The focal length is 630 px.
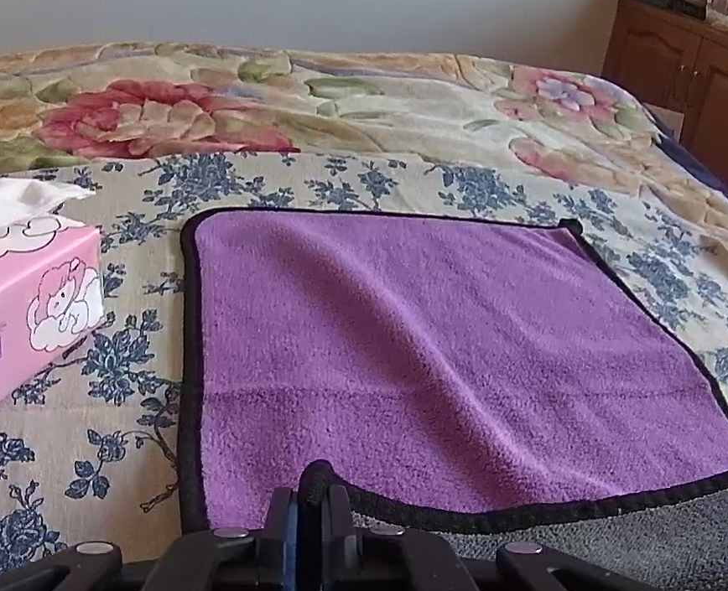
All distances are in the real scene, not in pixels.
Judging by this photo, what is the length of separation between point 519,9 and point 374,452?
1802mm

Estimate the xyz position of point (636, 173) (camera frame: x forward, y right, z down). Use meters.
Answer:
(0.778, 0.368, -0.170)

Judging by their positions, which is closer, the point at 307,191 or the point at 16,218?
the point at 16,218

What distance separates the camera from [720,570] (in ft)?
0.599

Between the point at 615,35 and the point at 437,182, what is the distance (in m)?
1.665

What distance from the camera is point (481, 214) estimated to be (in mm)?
497

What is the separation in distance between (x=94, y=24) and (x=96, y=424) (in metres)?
1.551

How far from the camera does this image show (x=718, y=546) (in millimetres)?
191

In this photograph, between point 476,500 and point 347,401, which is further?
point 347,401

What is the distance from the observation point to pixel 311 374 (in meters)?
0.276

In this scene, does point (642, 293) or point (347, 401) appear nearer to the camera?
point (347, 401)

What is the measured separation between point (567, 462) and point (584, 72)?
191.7 cm

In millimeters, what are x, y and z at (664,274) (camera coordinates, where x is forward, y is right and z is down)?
(468, 245, -22)

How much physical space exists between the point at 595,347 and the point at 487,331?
6.5 centimetres

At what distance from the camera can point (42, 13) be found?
1.370 m

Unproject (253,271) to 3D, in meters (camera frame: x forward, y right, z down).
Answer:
(0.349, -0.062, -0.014)

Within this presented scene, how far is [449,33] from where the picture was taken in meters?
1.712

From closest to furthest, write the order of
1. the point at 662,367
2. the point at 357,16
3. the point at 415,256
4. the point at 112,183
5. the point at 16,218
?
the point at 16,218 < the point at 662,367 < the point at 415,256 < the point at 112,183 < the point at 357,16

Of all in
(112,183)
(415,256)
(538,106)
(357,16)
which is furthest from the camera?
(357,16)

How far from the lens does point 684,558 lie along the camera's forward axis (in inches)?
7.35

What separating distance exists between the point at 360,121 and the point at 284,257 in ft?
1.353

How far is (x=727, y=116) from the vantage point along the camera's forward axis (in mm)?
1386

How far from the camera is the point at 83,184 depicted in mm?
436
